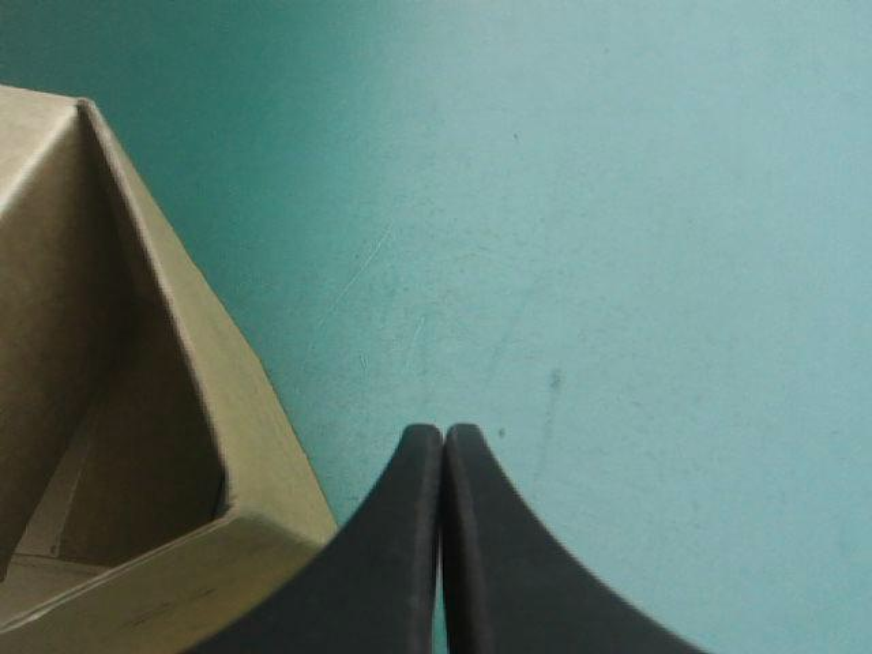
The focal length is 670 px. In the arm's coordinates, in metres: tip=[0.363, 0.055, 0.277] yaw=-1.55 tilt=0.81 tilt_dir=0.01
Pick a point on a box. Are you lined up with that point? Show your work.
Box: at (161, 497)
Going straight down, the gripper lands at: (425, 558)
Gap right in the image ~ -0.115 m
Gap up in the image ~ 0.021 m
Image right, in the arm's axes = (cos(yaw), sin(yaw)) = (cos(-1.55), sin(-1.55)) = (0.021, -1.000)
Image up, in the arm's axes = (-sin(yaw), cos(yaw)) = (1.000, 0.021)
Move = gap right * image right + gap up * image up = -0.115 * (0.021, -1.000) + 0.021 * (1.000, 0.021) = (0.019, 0.115) m
Goal = tip + move = (0.363, 0.055) + (0.019, 0.115) = (0.382, 0.170) m
Distance to move = sqrt(0.019**2 + 0.115**2) = 0.117 m
Lined up (within 0.02 m)? 0.117 >= 0.02, so no
